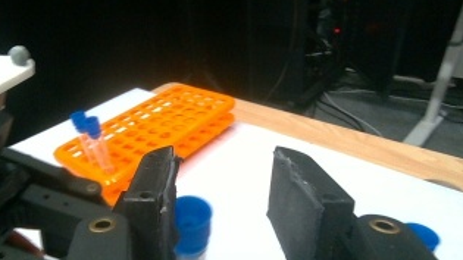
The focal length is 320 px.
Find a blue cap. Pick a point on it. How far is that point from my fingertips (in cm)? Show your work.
Where the fingertips would meet: pixel (217, 175), depth ≈ 11.2 cm
Blue cap: pixel (193, 210), depth ≈ 11.0 cm
Ahead = object depth - fingertip depth = 11.0 - 11.2 = -0.2 cm
Right of the fingertips ≈ -0.8 cm
Down from the fingertips ≈ 1.2 cm
Total distance = √(ahead² + right² + down²) = √((-0.2)² + (-0.8)² + 1.2²) = 1.5 cm
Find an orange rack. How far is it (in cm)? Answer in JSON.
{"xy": [182, 116], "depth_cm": 44.9}
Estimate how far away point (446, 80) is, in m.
1.348
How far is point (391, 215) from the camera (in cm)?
31.8
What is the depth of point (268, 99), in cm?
164.4
